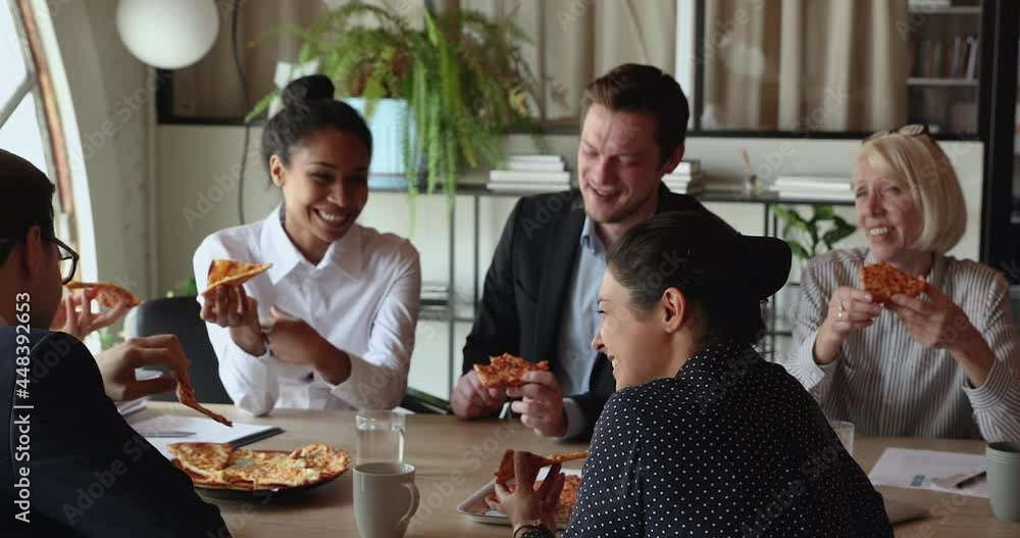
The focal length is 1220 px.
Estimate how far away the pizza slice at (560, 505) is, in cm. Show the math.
Edge pixels: (486, 491), (576, 499)
Real size ≈ 14.6 cm
Apparent size = √((576 − 486)² + (499 − 491)²) = 90 px
Distance from the camera = focal length × real size ÷ apparent size = 1220 × 14.6 ÷ 90 = 197.9 cm
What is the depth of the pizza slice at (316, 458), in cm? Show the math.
Edge pixels: (298, 448), (343, 472)
Real size ≈ 8.9 cm
Apparent size = √((343 − 298)² + (472 − 448)²) = 51 px
Distance from the camera = focal length × real size ÷ apparent size = 1220 × 8.9 ÷ 51 = 212.9 cm
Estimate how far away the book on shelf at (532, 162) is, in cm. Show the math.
Edge pixels: (506, 163), (565, 163)
Real size ≈ 22.8 cm
Apparent size = 565 − 506 = 59 px
Distance from the camera = focal length × real size ÷ apparent size = 1220 × 22.8 ÷ 59 = 471.5 cm
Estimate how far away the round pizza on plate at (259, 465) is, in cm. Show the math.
Edge pixels: (172, 461), (350, 463)
Real size ≈ 30.3 cm
Apparent size = √((350 − 172)² + (463 − 461)²) = 178 px
Distance from the camera = focal length × real size ÷ apparent size = 1220 × 30.3 ÷ 178 = 207.7 cm
